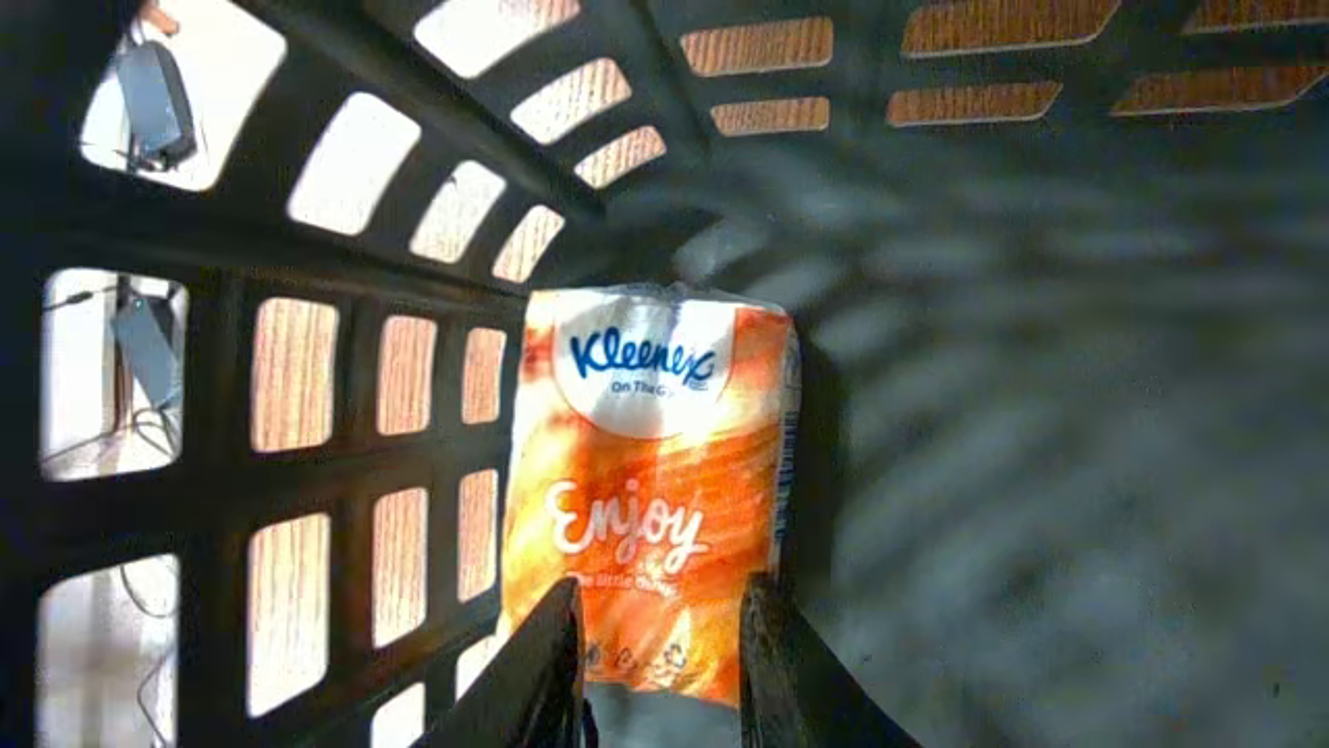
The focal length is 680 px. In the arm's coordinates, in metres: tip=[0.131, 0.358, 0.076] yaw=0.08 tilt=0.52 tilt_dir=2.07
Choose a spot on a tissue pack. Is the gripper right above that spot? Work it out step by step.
Tissue pack: pixel (655, 458)
Spot straight below the gripper: (692, 570)
Offset right in the image ≈ -0.007 m
Offset up in the image ≈ 0.020 m
Image right, in the arm's axes = (cos(yaw), sin(yaw)) = (cos(0.08), sin(0.08)) = (0.997, 0.080)
Image up, in the arm's axes = (-sin(yaw), cos(yaw)) = (-0.080, 0.997)
Move = offset right * image right + offset up * image up = -0.007 * (0.997, 0.080) + 0.020 * (-0.080, 0.997) = (-0.009, 0.019) m
Target = tip + move = (0.131, 0.358) + (-0.009, 0.019) = (0.122, 0.377) m
Length of the move = sqrt((-0.009)^2 + 0.019^2) = 0.021 m
Lined up (within 0.02 m)? 0.021 >= 0.02, so no
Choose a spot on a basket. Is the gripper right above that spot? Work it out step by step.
Basket: pixel (1080, 418)
Spot straight below the gripper: (692, 570)
Offset right in the image ≈ 0.072 m
Offset up in the image ≈ 0.026 m
Image right, in the arm's axes = (cos(yaw), sin(yaw)) = (cos(0.08), sin(0.08)) = (0.997, 0.080)
Image up, in the arm's axes = (-sin(yaw), cos(yaw)) = (-0.080, 0.997)
Move = offset right * image right + offset up * image up = 0.072 * (0.997, 0.080) + 0.026 * (-0.080, 0.997) = (0.070, 0.032) m
Target = tip + move = (0.131, 0.358) + (0.070, 0.032) = (0.201, 0.390) m
Length of the move = sqrt(0.070^2 + 0.032^2) = 0.077 m
Lined up (within 0.02 m)? 0.077 >= 0.02, so no
